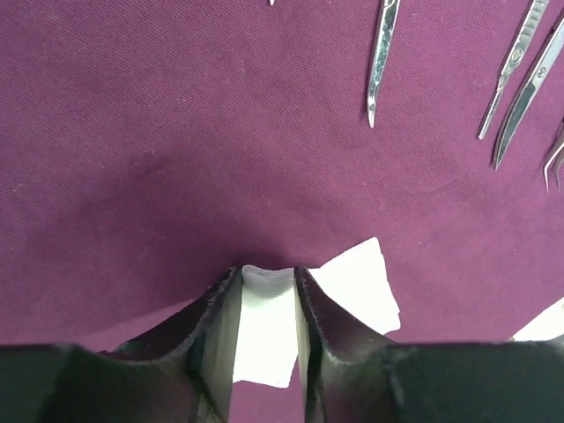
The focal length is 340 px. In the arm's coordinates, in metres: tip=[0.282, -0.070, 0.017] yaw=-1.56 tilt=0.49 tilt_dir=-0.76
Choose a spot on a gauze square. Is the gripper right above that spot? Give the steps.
Gauze square: at (265, 345)
Where the gripper would land: (266, 266)
Error right in the picture ~ -0.002 m
Error up in the picture ~ -0.047 m
Picture right, in the arm's axes = (cos(yaw), sin(yaw)) = (cos(-1.56), sin(-1.56)) = (0.011, -1.000)
Picture up, in the arm's axes = (-sin(yaw), cos(yaw)) = (1.000, 0.011)
Move = error right * picture right + error up * picture up = -0.002 * (0.011, -1.000) + (-0.047) * (1.000, 0.011) = (-0.047, 0.001) m
Target = tip + move = (0.282, -0.070) + (-0.047, 0.001) = (0.235, -0.069) m
Distance to move = sqrt((-0.047)**2 + 0.001**2) = 0.047 m
Lined up (within 0.02 m)? 0.047 >= 0.02, so no
